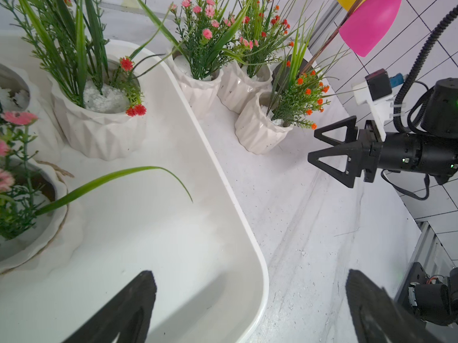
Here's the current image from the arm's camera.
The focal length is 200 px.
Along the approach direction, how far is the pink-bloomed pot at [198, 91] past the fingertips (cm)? 24
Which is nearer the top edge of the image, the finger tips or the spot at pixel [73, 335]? the finger tips
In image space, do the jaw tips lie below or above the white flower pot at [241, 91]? below
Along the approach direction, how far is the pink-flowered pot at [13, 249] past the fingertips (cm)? 4
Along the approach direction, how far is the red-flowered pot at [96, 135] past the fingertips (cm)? 14
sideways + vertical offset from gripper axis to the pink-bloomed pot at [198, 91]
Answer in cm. left by 7; up by 5
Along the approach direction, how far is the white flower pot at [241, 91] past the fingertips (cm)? 32
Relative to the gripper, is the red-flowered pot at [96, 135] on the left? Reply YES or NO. YES
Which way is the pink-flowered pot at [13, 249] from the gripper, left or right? left
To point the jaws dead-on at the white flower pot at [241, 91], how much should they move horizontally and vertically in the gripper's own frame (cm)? left by 1; up by 4
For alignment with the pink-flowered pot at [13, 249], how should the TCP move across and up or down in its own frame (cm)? left by 16; down by 2
